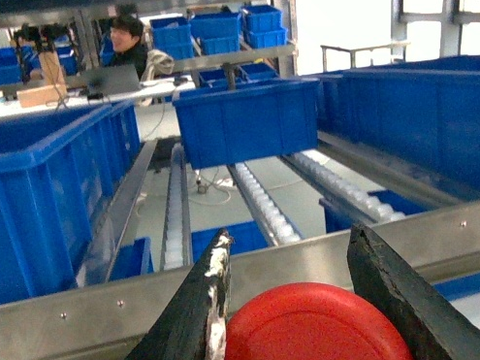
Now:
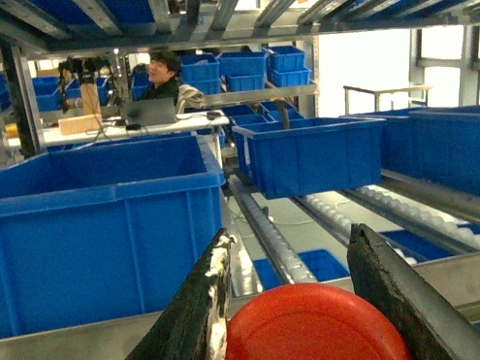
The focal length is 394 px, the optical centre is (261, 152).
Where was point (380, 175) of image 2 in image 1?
[316, 139]
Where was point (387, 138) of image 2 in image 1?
[328, 99]
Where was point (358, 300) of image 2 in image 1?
on the gripper
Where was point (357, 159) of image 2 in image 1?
[290, 123]
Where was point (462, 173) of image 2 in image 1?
[390, 135]
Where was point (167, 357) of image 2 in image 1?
on the gripper
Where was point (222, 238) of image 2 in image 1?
on the gripper
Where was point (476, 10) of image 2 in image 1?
out of view
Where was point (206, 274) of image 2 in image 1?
on the gripper
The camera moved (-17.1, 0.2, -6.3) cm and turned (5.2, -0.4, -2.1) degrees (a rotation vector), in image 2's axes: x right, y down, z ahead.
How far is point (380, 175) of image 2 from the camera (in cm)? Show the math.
In image 1: (316, 139)
Lens distortion: small
Without the rotation = (316, 139) rotated by (-5.2, 0.4, 2.1) degrees = (319, 177)
Parallax in x = 319 - 380 = -61 px
Pixels from centre = 319 - 261 = 58 px
Depth = (focal length × move right - pixels from centre × move ahead) / parallax = (394 × (-17.1) - 58 × (-6.3)) / (-61) = (-6737.4 - (-365.4)) / (-61) = -6372 / (-61) = 104.5 cm
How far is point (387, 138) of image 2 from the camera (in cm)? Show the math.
In image 1: (328, 99)
Lens distortion: small
Without the rotation = (328, 99) rotated by (-5.2, 0.4, 2.1) degrees = (332, 138)
Parallax in x = 332 - 387 = -55 px
Pixels from centre = 332 - 261 = 71 px
Depth = (focal length × move right - pixels from centre × move ahead) / parallax = (394 × (-17.1) - 71 × (-6.3)) / (-55) = (-6737.4 - (-447.3)) / (-55) = -6290.1 / (-55) = 114.4 cm
